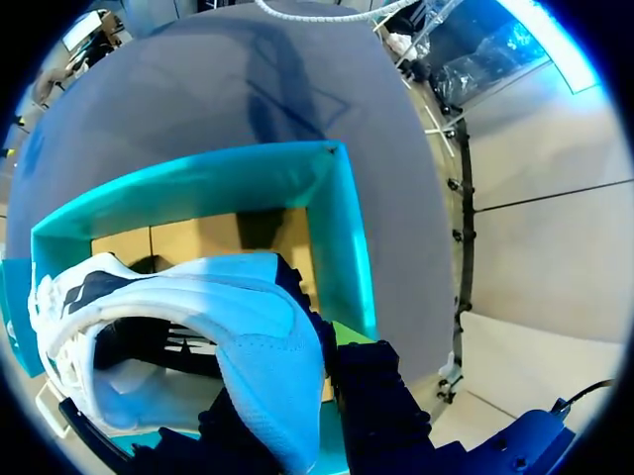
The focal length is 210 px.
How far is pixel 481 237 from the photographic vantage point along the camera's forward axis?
1089 millimetres

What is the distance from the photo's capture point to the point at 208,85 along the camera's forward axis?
24.1cm

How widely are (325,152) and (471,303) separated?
60.32 inches

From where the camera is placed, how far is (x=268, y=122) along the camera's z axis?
25.7cm

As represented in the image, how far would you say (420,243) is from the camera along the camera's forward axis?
0.292 m

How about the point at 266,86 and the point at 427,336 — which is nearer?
the point at 266,86

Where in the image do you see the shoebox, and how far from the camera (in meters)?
(343, 237), 0.138 meters

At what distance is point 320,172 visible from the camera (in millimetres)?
157

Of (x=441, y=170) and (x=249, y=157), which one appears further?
(x=441, y=170)

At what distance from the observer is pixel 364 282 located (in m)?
0.122

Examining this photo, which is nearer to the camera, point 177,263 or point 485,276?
point 177,263

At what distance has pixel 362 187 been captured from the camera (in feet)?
0.910

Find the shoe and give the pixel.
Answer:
[228, 327]

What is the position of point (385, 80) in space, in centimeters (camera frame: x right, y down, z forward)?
(13.8, -31.7, 30.4)

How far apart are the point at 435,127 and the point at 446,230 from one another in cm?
151.9

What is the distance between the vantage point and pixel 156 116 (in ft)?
0.727

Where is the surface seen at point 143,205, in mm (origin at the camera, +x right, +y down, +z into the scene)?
(-159, -34, 142)

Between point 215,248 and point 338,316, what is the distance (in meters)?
0.162

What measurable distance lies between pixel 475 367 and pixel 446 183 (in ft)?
4.516
